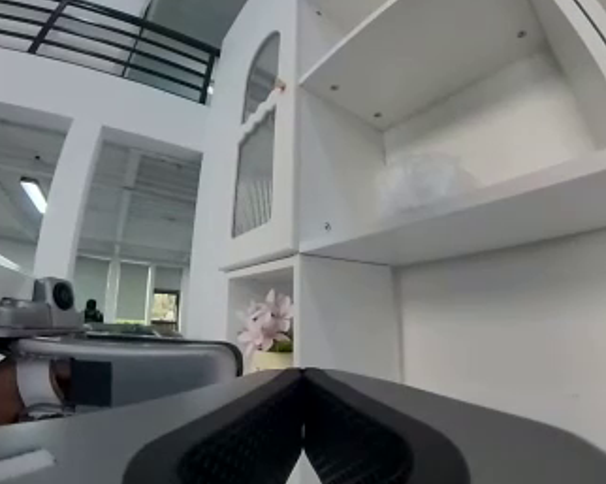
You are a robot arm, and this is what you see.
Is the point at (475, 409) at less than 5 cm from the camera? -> No.
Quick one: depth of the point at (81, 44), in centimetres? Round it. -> ~182 cm.
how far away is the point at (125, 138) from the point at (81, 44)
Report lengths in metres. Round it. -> ~1.15 m.
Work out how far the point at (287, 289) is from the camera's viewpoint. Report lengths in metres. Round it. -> ~0.59 m.
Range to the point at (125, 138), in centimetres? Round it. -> ~189 cm.
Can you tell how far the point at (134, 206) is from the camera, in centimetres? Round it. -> ~341 cm.
